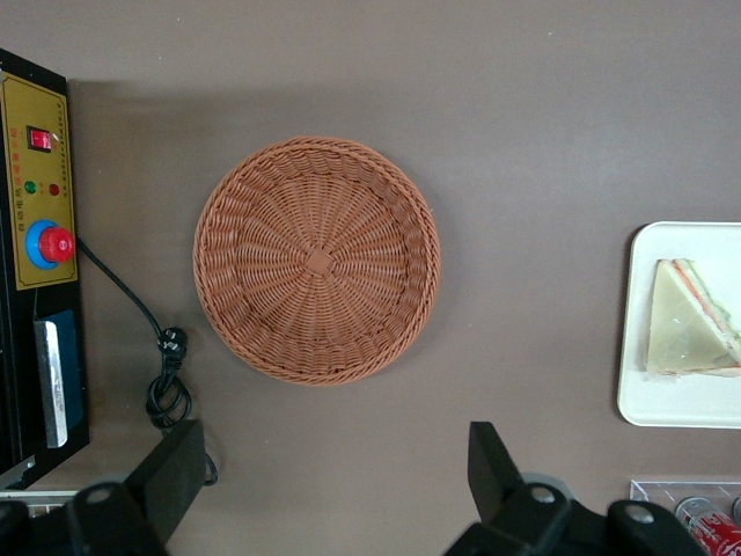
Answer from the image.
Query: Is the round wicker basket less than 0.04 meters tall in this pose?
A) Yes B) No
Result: B)
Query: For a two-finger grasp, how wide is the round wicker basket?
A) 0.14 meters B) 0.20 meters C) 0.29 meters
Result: C)
